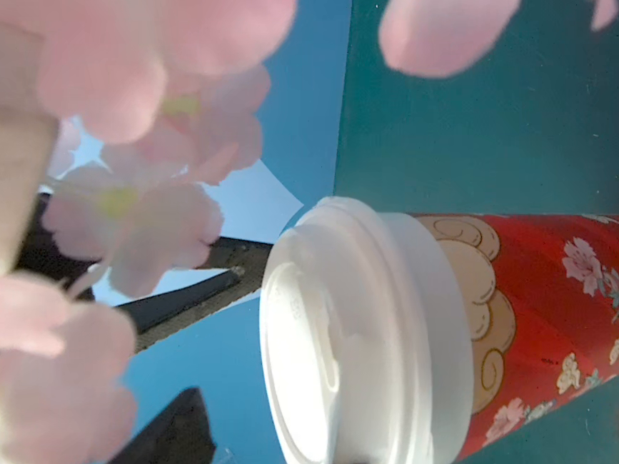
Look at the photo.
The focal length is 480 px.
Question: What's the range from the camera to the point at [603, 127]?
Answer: About 239 mm from the camera.

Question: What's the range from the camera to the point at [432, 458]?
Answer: About 132 mm from the camera.

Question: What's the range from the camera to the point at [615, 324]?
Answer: About 166 mm from the camera.

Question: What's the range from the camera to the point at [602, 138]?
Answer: About 241 mm from the camera.

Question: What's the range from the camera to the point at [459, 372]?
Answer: About 134 mm from the camera.

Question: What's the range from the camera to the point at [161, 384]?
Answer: About 738 mm from the camera.

